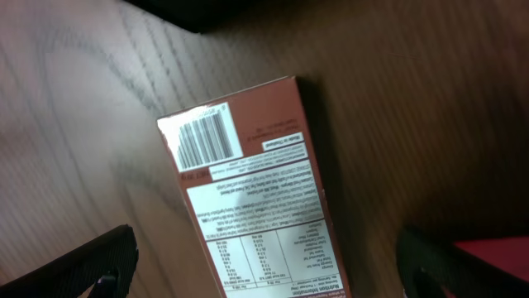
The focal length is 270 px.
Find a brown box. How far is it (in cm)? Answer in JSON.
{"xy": [237, 140], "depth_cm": 13.9}
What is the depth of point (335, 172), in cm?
15.9
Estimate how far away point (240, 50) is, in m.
0.149
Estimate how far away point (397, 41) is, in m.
0.139
